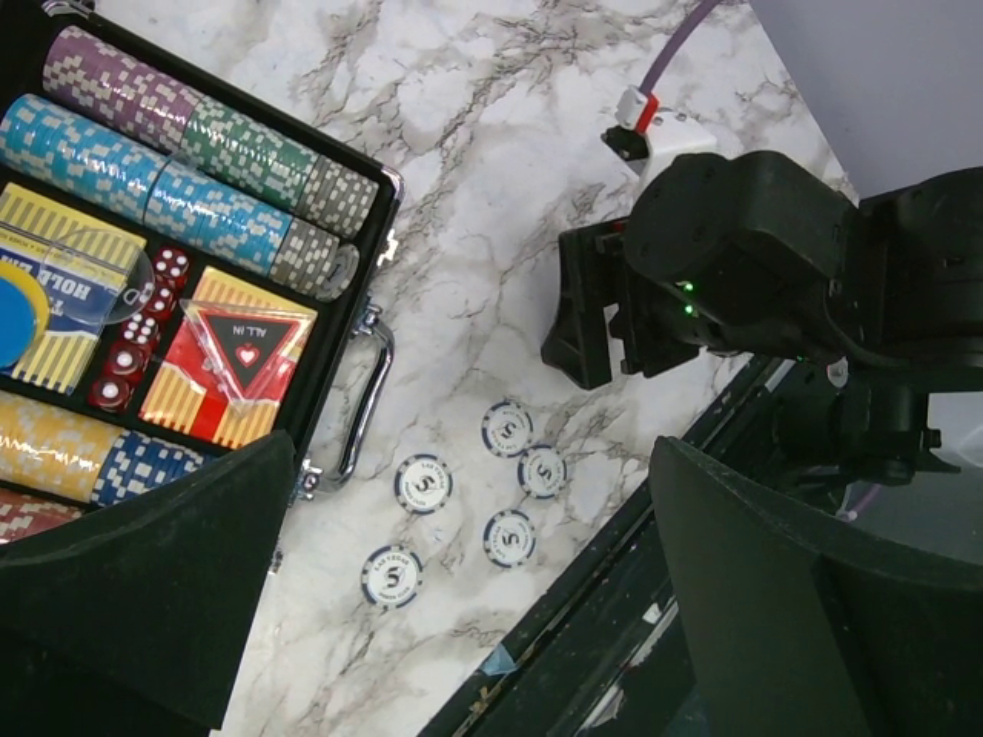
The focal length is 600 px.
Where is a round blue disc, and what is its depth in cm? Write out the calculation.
Location: (16, 306)
Opposite edges: (18, 289), (18, 360)
Span in the image = 360 - 289 = 71 px
True span ≈ 3.4 cm
Distance from the camera = focal length * true span / span in the image = 600 * 3.4 / 71 = 28.7 cm
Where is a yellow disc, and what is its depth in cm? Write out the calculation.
Location: (16, 275)
Opposite edges: (10, 263), (45, 325)
Span in the image = sqrt((45 - 10)^2 + (325 - 263)^2) = 71 px
True span ≈ 3.4 cm
Distance from the camera = focal length * true span / span in the image = 600 * 3.4 / 71 = 28.7 cm
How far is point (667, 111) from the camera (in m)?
0.349
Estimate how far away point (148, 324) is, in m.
0.320
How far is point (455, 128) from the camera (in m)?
0.447
